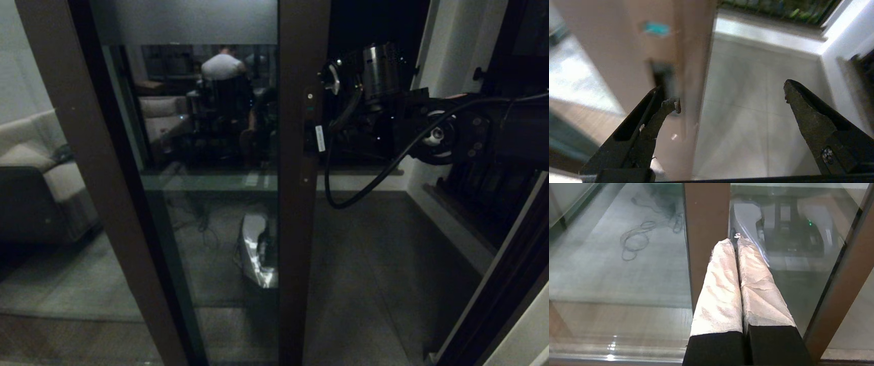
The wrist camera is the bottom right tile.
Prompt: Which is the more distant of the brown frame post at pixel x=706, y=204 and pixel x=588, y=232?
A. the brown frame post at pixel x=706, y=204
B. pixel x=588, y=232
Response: B

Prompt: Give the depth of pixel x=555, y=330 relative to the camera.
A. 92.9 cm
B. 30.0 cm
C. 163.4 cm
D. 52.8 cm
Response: A

